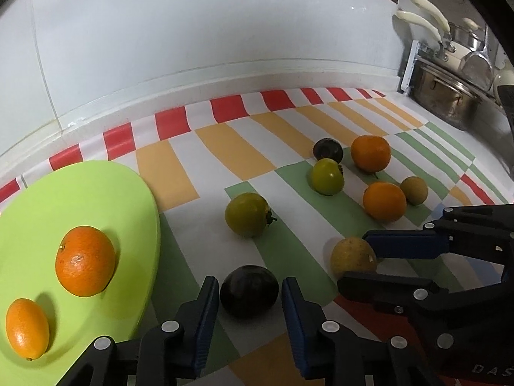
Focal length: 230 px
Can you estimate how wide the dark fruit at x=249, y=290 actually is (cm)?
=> 2.9
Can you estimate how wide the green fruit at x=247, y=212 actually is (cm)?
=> 2.7
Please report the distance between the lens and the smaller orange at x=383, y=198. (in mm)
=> 146
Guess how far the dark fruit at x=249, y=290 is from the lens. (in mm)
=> 105
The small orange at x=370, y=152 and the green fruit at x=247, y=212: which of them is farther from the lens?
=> small orange
